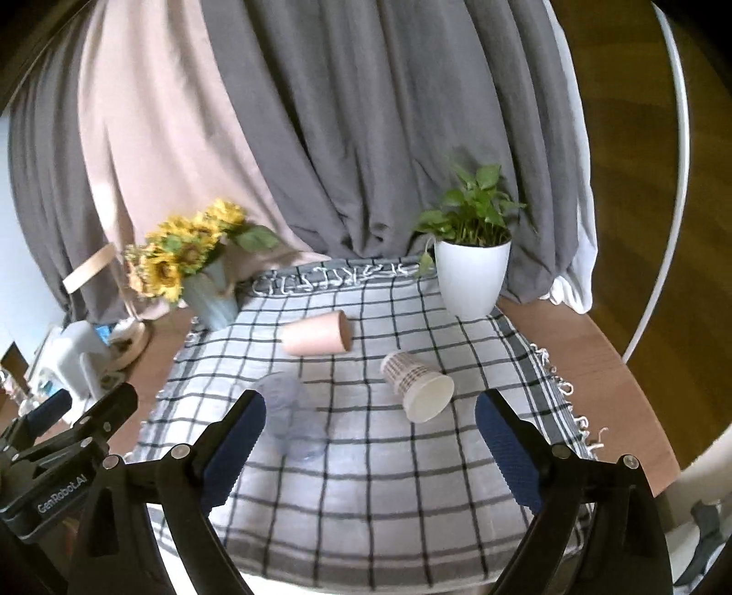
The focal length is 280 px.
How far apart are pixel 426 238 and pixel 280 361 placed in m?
0.42

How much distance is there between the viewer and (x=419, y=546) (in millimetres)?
221

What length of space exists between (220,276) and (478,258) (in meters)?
0.50

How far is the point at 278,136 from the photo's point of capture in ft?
1.46

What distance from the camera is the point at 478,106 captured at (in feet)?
1.20

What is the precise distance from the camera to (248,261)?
637 mm

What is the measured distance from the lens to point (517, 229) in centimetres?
49.6

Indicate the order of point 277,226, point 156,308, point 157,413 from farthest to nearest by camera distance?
point 156,308, point 277,226, point 157,413

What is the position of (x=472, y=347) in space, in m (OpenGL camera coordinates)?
(0.173, -0.055, -0.448)

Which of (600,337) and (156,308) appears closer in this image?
(600,337)

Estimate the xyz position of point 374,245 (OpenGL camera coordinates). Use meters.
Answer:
(0.010, 0.157, -0.635)

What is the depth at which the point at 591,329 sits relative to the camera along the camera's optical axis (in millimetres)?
436

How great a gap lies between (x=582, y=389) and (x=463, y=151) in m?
0.46

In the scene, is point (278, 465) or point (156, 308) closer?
point (278, 465)

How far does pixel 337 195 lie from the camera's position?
552mm

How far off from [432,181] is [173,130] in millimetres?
609

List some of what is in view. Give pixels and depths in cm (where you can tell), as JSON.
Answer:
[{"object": "sunflower vase", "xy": [206, 284], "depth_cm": 50.6}, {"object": "clear plastic cup", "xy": [293, 421]}, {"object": "pink cup", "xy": [317, 339], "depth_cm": 44.6}, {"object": "white potted plant", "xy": [471, 270], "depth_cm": 43.5}, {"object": "checked cloth", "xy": [366, 481], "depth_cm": 29.7}, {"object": "patterned paper cup", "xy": [417, 385], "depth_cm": 33.0}]

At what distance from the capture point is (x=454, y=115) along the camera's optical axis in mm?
402
